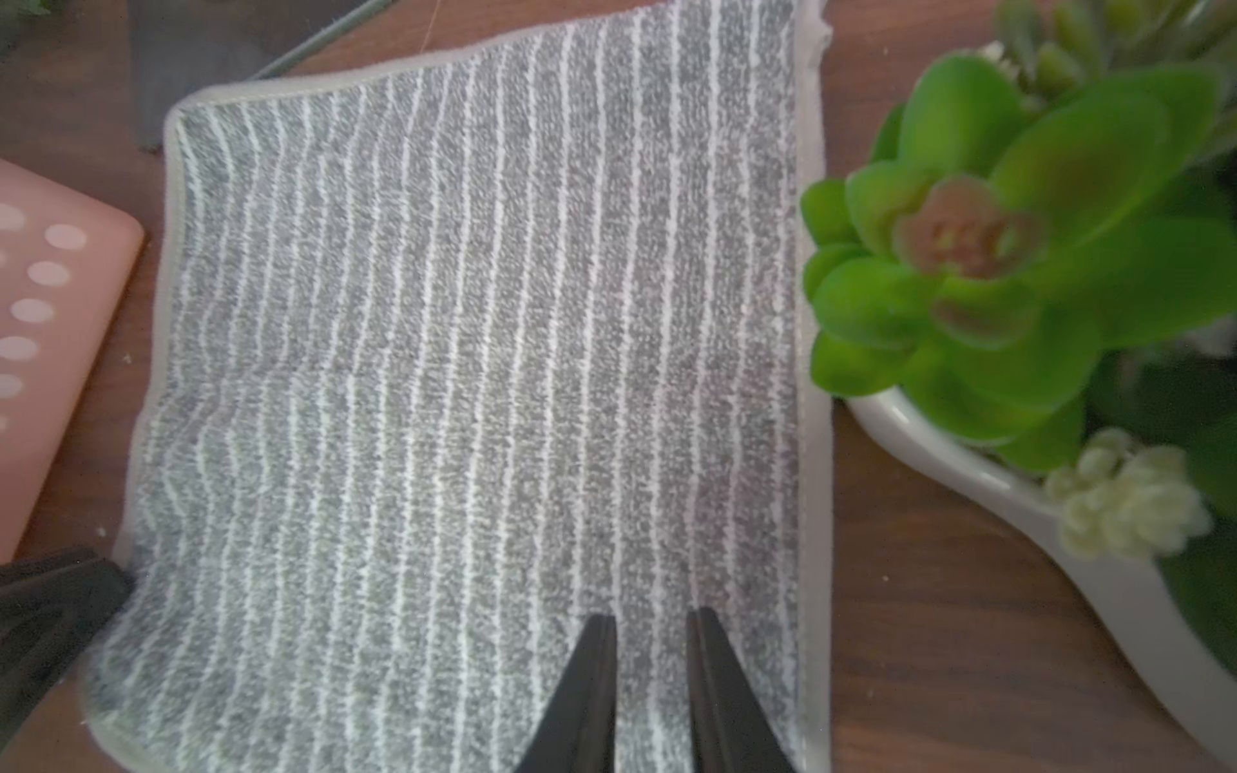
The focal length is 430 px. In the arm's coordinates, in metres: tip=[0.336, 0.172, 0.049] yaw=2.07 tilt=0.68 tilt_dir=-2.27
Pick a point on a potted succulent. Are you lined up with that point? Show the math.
Potted succulent: pixel (1004, 268)
Where the gripper would land if lowered straight down: (664, 595)
Offset right in the image ≈ 0.062 m
Offset up in the image ≈ 0.061 m
Image right, in the arm's axes = (cos(yaw), sin(yaw)) = (cos(2.07), sin(2.07)) = (-0.479, 0.878)
Image up, in the arm's axes = (-sin(yaw), cos(yaw)) = (-0.878, -0.479)
Move = offset right × image right + offset up × image up = 0.062 × (-0.479, 0.878) + 0.061 × (-0.878, -0.479) = (-0.083, 0.025) m
Goal = tip + move = (0.336, 0.172) + (-0.083, 0.025) = (0.253, 0.197) m
Length of the move = √((-0.083)² + 0.025²) = 0.087 m
Lined up (within 0.02 m)? 0.087 ≥ 0.02, so no
